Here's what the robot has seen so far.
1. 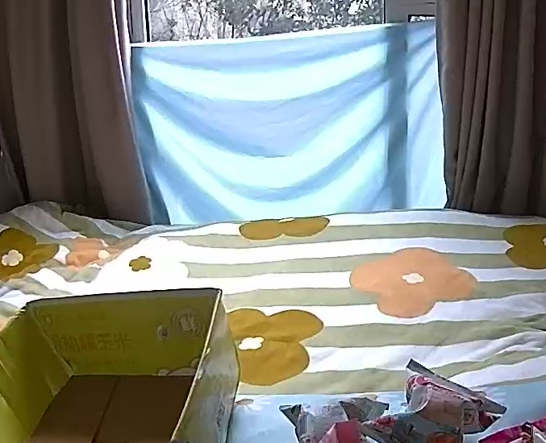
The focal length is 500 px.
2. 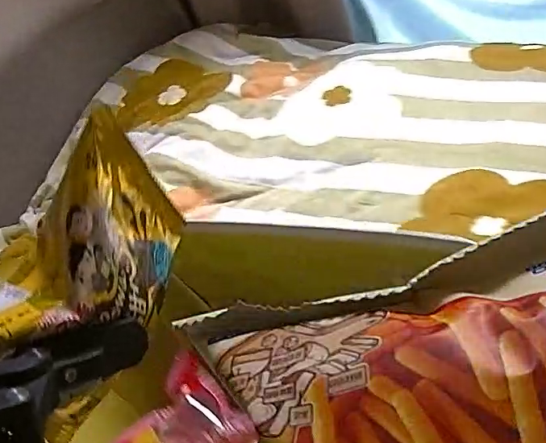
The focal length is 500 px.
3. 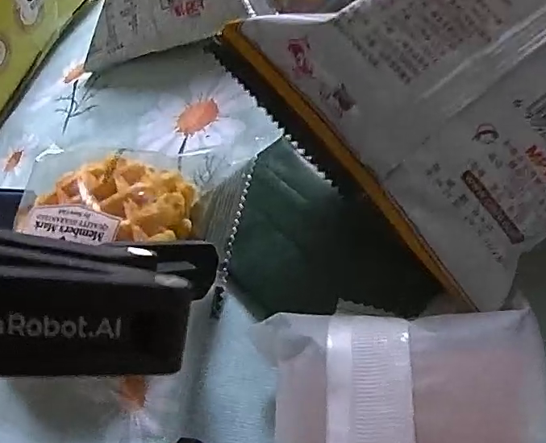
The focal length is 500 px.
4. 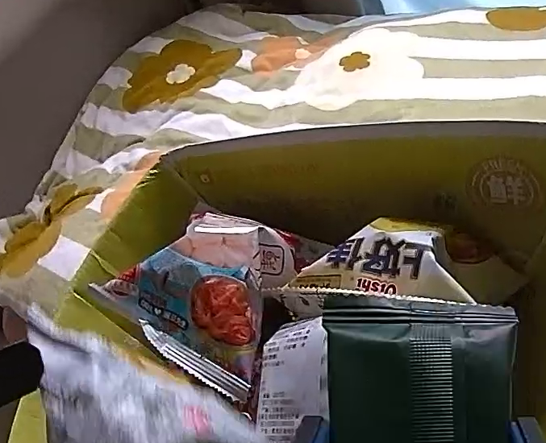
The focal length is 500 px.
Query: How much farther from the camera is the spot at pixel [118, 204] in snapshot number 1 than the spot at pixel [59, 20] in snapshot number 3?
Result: 147.5 cm
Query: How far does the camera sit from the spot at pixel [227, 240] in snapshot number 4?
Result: 26.0 cm
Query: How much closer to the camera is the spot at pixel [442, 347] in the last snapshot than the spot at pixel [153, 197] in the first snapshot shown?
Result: 172.5 cm
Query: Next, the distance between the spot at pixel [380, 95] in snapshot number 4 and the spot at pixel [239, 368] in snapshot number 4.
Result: 72.7 cm
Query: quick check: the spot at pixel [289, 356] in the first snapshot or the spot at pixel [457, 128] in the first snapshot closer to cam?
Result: the spot at pixel [289, 356] in the first snapshot
